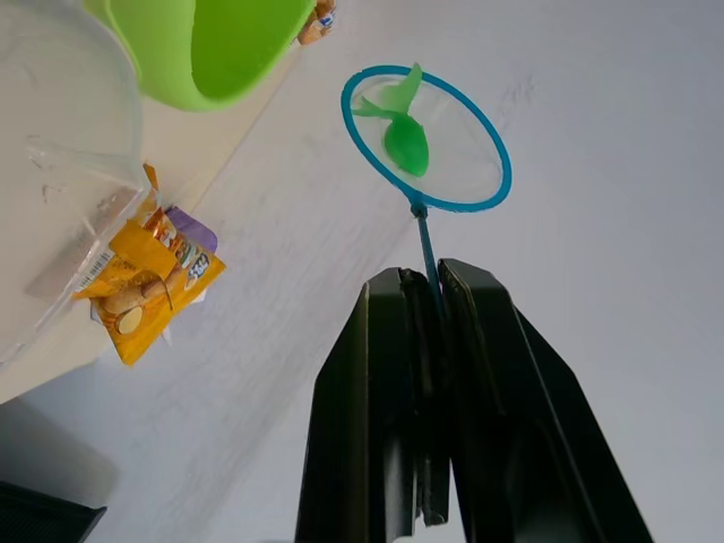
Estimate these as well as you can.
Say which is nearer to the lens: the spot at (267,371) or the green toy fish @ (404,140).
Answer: green toy fish @ (404,140)
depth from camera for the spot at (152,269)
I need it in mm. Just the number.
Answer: 393
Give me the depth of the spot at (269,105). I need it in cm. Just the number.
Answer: 62.6
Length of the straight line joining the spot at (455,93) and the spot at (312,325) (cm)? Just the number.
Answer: 51.7
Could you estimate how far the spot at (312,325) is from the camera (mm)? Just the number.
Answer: 669
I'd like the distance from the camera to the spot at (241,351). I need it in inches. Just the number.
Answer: 26.4
